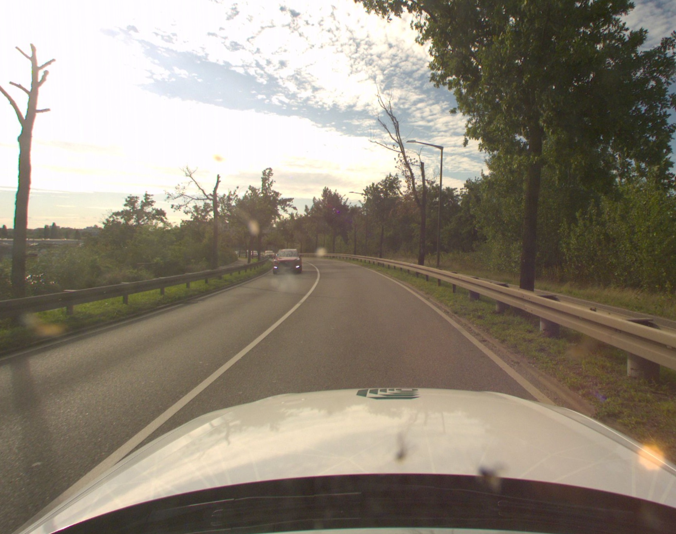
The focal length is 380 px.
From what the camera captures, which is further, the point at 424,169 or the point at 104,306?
the point at 424,169

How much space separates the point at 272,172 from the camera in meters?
41.5

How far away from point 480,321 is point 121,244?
2657cm

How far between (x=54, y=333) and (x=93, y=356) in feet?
6.97

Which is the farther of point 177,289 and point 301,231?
point 301,231

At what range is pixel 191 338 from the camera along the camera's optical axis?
7.20 metres

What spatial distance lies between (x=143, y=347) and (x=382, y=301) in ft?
20.4

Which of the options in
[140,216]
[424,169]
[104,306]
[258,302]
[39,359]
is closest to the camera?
[39,359]

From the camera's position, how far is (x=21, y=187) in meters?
8.14

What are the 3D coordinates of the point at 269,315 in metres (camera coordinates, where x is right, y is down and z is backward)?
(-1.62, 1.15, -9.60)

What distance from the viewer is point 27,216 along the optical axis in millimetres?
8299

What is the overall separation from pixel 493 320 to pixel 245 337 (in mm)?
4567

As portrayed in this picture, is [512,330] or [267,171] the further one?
[267,171]

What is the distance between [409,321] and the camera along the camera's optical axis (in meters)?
7.88

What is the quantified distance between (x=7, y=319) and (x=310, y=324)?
16.7 ft

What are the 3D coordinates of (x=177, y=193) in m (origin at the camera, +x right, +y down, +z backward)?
(-8.15, -3.81, -20.43)

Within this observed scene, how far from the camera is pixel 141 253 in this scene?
2253 centimetres

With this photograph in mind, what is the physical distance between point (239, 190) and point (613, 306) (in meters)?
25.1

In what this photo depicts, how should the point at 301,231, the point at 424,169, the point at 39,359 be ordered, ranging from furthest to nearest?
the point at 301,231
the point at 424,169
the point at 39,359

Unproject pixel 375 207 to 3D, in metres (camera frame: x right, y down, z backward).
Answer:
(3.18, -4.77, -30.06)

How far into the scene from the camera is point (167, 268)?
74.2 ft

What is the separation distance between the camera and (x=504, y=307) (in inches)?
295

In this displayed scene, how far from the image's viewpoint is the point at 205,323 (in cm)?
887
